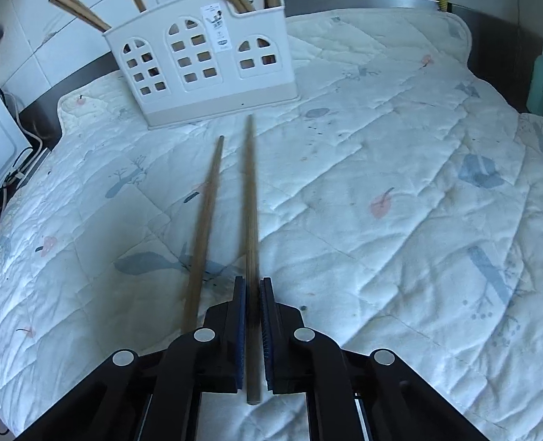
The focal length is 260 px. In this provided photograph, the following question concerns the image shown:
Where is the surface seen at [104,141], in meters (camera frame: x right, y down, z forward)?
(-0.235, -0.114, 0.305)

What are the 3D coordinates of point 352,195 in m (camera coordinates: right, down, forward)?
(0.051, -0.016, 0.160)

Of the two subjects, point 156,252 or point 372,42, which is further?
point 372,42

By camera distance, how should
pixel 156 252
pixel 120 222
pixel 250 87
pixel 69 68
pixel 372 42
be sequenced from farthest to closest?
pixel 69 68, pixel 372 42, pixel 250 87, pixel 120 222, pixel 156 252

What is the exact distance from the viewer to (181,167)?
8.46 inches

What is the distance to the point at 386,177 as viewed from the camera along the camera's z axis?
166 mm

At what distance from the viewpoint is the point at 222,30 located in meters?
0.195

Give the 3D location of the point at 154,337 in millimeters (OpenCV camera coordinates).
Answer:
(-63, 65, 122)

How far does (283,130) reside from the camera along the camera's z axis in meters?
0.222

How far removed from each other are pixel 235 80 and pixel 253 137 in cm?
7.5

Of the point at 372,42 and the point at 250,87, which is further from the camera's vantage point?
the point at 372,42

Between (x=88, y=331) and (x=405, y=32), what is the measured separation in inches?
19.45

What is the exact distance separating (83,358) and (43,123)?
64.3cm

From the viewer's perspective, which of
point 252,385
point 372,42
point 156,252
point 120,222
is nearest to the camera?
point 252,385

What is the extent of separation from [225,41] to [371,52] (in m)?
0.229

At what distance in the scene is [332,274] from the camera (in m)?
0.129

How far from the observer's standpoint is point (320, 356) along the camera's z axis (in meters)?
0.069

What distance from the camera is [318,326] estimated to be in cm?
11.4

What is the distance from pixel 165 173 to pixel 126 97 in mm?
289

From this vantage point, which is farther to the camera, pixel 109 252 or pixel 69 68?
pixel 69 68

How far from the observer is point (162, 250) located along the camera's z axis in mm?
159

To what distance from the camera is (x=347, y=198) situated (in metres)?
0.160
